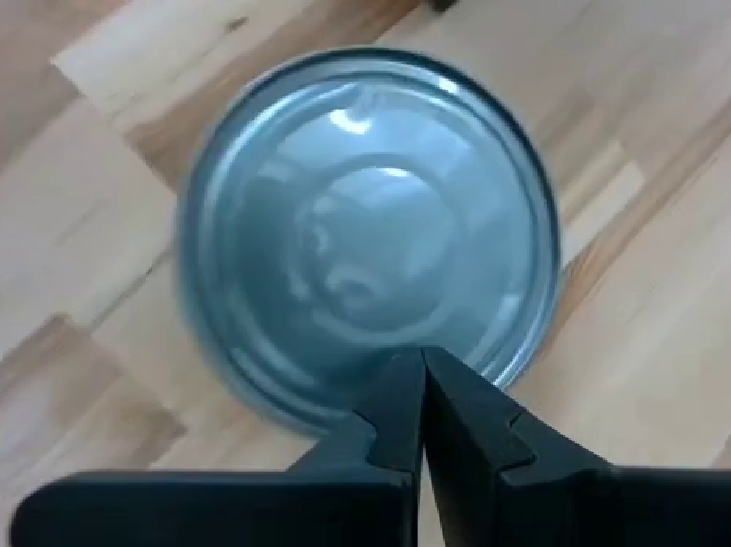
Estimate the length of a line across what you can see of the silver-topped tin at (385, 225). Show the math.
Physical size ≈ 9.4 cm
Edges: (180, 275), (548, 186)
Apparent size = √((548 - 180)² + (275 - 186)²) = 379 px
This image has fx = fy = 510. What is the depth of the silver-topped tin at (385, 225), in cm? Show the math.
Depth = focal length · physical size / apparent size = 510 · 9.4 / 379 = 12.6 cm
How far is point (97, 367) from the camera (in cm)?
12.4
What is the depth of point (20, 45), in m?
0.115
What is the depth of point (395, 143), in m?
0.125
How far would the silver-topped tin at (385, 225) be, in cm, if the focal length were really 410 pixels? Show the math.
Depth = focal length · physical size / apparent size = 410 · 9.4 / 379 = 10.2 cm
